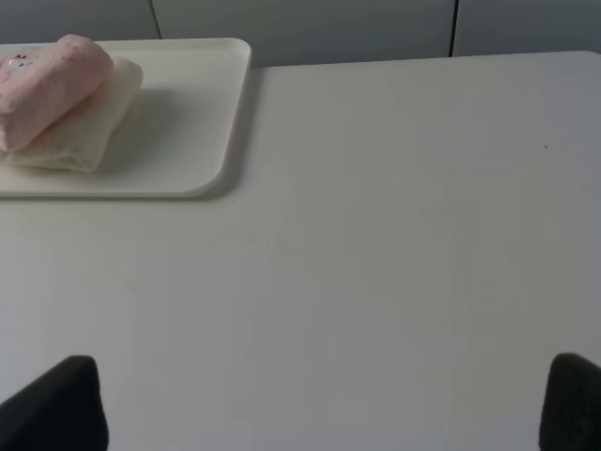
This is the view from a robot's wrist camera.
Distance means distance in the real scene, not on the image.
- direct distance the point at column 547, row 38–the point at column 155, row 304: 52.0 cm
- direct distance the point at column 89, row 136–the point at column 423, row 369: 35.9 cm
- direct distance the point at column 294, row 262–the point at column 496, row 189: 17.9 cm
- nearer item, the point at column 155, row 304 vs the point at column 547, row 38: The point at column 155, row 304
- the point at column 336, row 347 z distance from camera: 38.9 cm
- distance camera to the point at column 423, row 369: 37.4 cm
